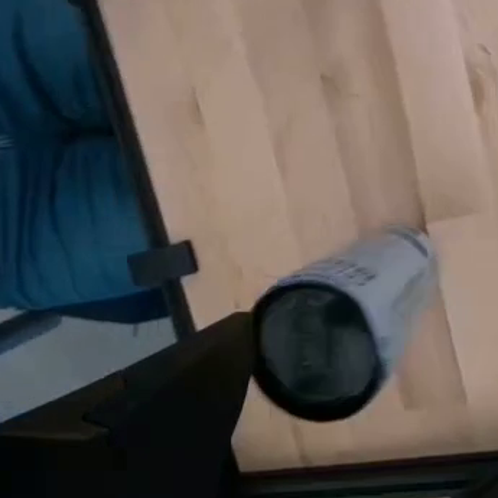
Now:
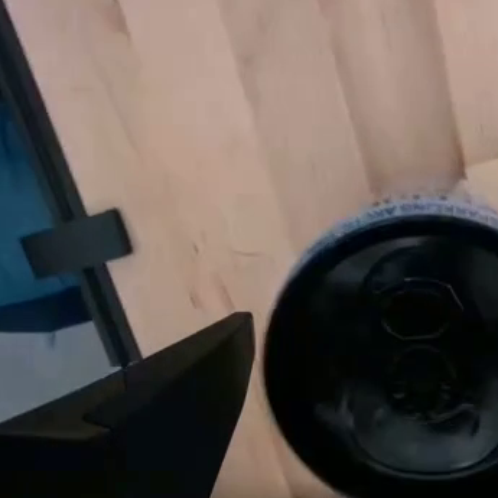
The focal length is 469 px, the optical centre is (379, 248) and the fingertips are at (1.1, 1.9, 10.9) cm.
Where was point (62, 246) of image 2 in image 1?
[152, 263]
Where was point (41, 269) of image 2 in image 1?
[138, 278]
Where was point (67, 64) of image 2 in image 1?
[163, 139]
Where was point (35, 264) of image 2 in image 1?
[134, 275]
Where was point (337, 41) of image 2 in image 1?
[339, 133]
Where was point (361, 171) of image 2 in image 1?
[354, 224]
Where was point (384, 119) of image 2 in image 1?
[371, 188]
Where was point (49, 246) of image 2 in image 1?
[144, 263]
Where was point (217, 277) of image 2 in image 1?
[253, 292]
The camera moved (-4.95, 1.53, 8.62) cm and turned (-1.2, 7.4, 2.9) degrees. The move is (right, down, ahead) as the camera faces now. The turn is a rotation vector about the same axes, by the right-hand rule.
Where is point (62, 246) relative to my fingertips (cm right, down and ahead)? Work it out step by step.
In image 1: (152, 263)
Lens distortion: small
Without the rotation = (152, 263) rotated by (1.2, -7.4, -2.9) degrees = (73, 268)
Shift in y = 268 − 246 = 22 px
Pixels from centre = 268 − 248 = 20 px
Depth = (focal length × move down − pixels from centre × move ahead) ÷ shift = (469 × 1.53 − 20 × 8.62) ÷ 22 = (717.57 − 172.4) ÷ 22 = 545.17 ÷ 22 = 24.8 cm
Right of the camera = (x − centre x) × depth ÷ focal length = (62 − 379) × 24.8 ÷ 469 = -16.8 cm
Down from the camera = (y − centre y) × depth ÷ focal length = (246 − 248) × 24.8 ÷ 469 = -0.1 cm
Offset = (right, down, depth) − fingertips = (-16.8, -0.1, 24.8) − (1.1, 1.9, 10.9) = (-17.9, -2.0, 13.9) cm
Between the fingers? no
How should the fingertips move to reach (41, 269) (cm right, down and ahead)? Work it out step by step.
In image 1: (138, 278)
Lens distortion: small, but there's too little parallax to triangulate reliably
Depth by eye ≈ 24.3 cm
Right of the camera ≈ -17.7 cm
Down from the camera ≈ 1.1 cm
Offset = (right, down, depth) − fingertips = (-17.7, 1.1, 24.3) − (1.1, 1.9, 10.9) = (-18.8, -0.8, 13.4) cm
Between the fingers? no
